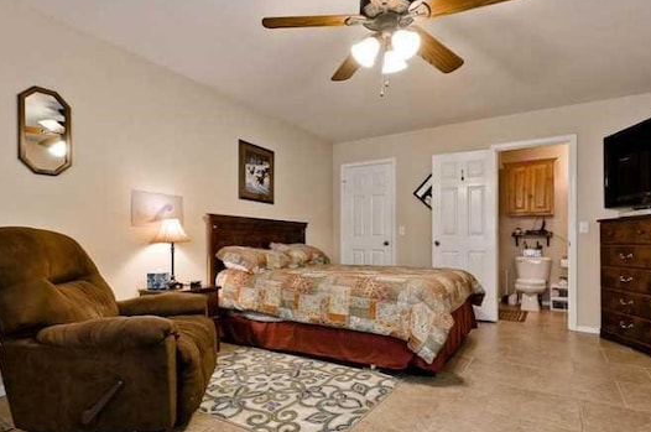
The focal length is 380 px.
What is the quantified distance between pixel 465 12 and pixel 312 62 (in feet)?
4.06

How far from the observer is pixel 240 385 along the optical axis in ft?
7.91

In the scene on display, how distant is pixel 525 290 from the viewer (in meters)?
5.21

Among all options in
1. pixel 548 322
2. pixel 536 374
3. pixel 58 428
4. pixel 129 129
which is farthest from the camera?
pixel 548 322

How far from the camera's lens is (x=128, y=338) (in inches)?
64.8

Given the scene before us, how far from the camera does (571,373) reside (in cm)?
263

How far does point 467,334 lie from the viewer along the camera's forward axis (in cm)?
354

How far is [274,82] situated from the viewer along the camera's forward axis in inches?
142

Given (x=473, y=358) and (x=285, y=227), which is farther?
(x=285, y=227)

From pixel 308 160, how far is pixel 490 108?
7.73 feet

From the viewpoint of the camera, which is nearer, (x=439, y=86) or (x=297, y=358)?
(x=297, y=358)

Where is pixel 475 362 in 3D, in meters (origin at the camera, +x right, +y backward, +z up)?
(1.18, -2.90, -1.15)

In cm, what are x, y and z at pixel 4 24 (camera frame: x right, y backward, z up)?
(-200, -244, 119)

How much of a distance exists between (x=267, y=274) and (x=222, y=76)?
6.05 feet

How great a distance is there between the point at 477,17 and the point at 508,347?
2.68 metres

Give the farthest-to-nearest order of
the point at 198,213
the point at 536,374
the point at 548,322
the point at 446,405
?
the point at 548,322 > the point at 198,213 > the point at 536,374 > the point at 446,405

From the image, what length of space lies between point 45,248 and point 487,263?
166 inches

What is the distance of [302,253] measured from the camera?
4150 millimetres

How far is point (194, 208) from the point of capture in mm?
3632

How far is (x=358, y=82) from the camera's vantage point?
361 centimetres

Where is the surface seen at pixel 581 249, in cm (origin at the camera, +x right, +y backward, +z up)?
(276, -402, -36)

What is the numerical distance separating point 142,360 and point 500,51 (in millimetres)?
3165

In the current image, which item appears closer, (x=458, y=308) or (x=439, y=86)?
(x=458, y=308)
